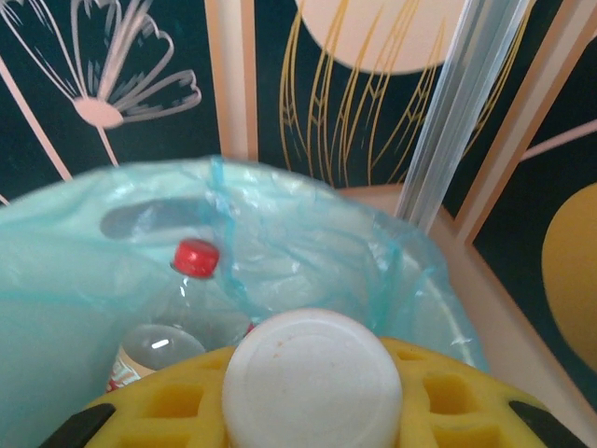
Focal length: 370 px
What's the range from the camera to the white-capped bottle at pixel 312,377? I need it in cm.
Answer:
6.4
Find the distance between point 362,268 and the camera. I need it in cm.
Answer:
20.8
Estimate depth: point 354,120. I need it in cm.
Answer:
43.4
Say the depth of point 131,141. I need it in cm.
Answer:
39.2
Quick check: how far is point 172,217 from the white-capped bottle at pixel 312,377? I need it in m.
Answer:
0.202
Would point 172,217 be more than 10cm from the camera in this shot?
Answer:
Yep.
